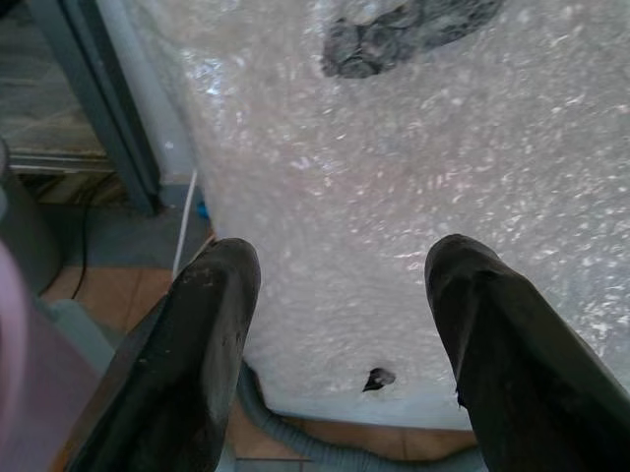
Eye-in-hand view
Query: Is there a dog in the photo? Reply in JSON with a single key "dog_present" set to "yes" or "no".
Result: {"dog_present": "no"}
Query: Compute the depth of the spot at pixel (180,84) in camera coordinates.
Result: Measured from the camera, the spot at pixel (180,84) is 167 mm away.
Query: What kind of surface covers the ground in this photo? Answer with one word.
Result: Tiles
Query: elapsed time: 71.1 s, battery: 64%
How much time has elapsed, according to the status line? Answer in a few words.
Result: 71.1 seconds
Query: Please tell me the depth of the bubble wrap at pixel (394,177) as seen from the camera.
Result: The depth of the bubble wrap at pixel (394,177) is 164 mm.
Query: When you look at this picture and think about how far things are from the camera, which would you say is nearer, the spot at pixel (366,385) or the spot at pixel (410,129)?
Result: In the comparison between the spot at pixel (366,385) and the spot at pixel (410,129), the closer to the camera is the spot at pixel (410,129).
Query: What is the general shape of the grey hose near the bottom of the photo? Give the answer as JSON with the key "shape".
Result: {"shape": "long curved tube"}
